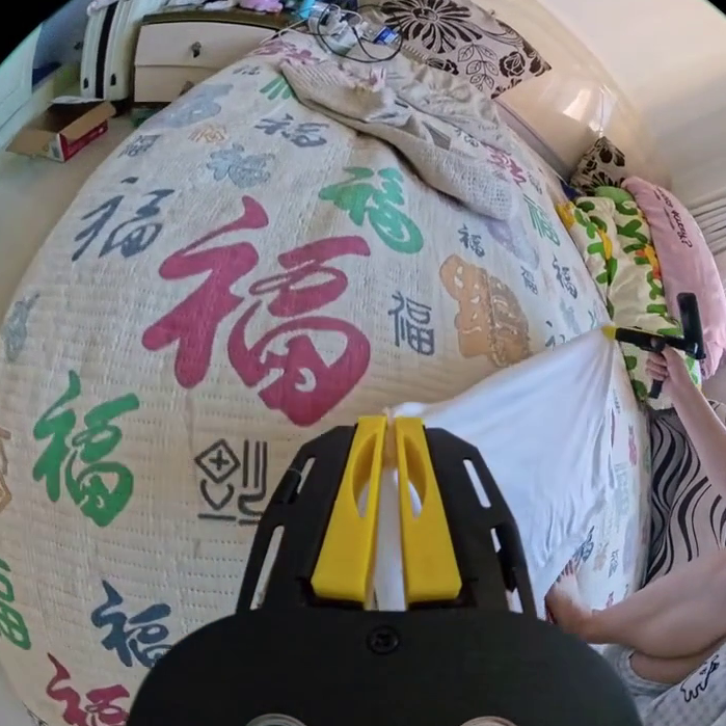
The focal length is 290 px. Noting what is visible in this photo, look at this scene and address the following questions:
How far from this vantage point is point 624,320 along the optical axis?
72.2 centimetres

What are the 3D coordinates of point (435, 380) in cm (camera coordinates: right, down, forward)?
(7.8, 1.8, 30.5)

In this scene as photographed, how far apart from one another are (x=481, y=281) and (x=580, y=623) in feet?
2.028

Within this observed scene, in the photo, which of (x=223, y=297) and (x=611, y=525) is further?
(x=611, y=525)

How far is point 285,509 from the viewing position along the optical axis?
0.075 m

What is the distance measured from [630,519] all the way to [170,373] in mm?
983

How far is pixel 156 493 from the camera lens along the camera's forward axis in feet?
0.547

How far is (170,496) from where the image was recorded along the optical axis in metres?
0.170

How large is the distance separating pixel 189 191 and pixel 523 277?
53.2 centimetres

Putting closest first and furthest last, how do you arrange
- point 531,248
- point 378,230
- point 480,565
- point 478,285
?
point 480,565
point 378,230
point 478,285
point 531,248

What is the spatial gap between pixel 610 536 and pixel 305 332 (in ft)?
2.357

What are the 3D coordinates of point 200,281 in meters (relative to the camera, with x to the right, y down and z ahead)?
(-0.144, -0.075, 0.236)

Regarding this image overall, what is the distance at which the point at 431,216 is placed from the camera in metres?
0.409

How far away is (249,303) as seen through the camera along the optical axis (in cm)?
24.9

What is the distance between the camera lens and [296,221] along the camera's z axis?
298 millimetres

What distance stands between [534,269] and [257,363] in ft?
1.820

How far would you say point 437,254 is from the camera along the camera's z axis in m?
0.381

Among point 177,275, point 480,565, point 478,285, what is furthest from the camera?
point 478,285

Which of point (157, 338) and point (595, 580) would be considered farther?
point (595, 580)

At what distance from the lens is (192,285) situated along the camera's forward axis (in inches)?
9.15

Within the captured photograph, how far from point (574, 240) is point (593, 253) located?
82 mm

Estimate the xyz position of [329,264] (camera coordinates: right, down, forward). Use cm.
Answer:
(-3.4, -10.0, 29.0)

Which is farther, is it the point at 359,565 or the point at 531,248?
the point at 531,248
